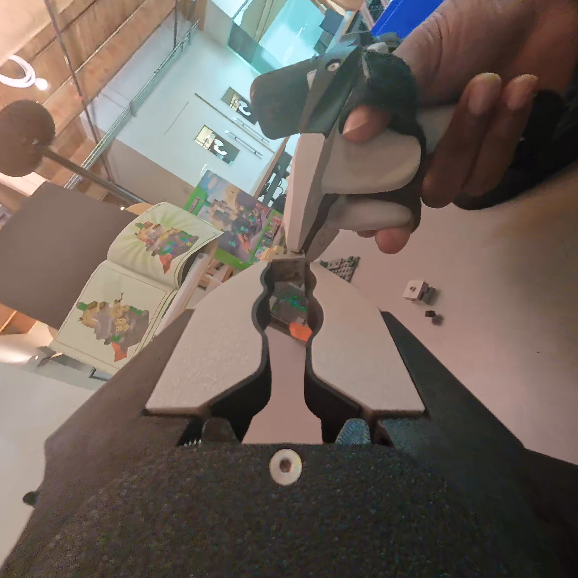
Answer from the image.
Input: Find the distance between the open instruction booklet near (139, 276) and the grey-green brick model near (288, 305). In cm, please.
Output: 40.3 cm
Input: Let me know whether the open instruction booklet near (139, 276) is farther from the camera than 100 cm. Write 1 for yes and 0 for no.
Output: 0
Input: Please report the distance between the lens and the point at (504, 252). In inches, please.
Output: 7.2 in
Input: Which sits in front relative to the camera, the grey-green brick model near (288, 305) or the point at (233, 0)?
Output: the grey-green brick model near (288, 305)
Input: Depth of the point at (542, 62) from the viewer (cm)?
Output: 12.4 cm
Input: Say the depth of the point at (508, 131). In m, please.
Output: 0.123 m
